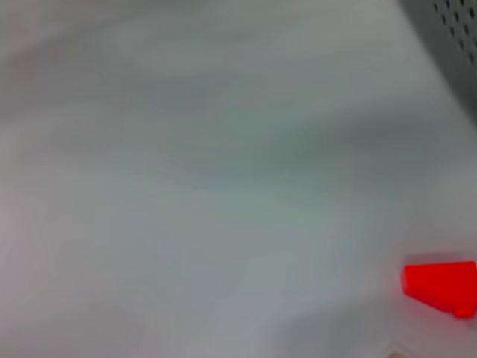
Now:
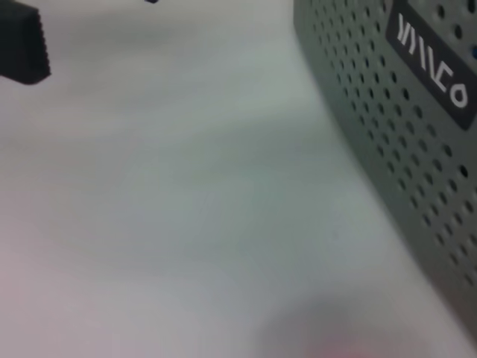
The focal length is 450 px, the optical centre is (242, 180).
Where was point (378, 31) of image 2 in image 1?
out of view
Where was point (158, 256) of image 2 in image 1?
[257, 169]
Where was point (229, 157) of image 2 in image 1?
[319, 84]
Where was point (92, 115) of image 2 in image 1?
[194, 54]
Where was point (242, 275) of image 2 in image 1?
[334, 183]
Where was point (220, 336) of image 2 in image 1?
[316, 232]
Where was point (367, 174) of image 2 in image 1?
[457, 89]
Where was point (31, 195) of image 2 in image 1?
[148, 122]
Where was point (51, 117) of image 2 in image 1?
[159, 58]
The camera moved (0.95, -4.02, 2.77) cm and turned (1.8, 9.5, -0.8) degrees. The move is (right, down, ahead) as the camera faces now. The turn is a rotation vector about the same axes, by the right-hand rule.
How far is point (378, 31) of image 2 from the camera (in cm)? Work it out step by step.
In image 1: out of view, so can't triangulate
Depth ≈ 19.8 cm
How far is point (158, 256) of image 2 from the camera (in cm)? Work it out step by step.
In image 1: (257, 169)
Lens distortion: small
Without the rotation = (257, 169) rotated by (-1.8, -9.5, 0.8) degrees = (182, 183)
Disparity in y = 183 − 256 = -73 px
Pixels from centre = 183 − 180 = 3 px
Depth = (focal length × move down − pixels from centre × move ahead) / disparity = (450 × (-4.02) − 3 × 2.77) / (-73) = (-1809 − 8.31) / (-73) = -1817.31 / (-73) = 24.9 cm
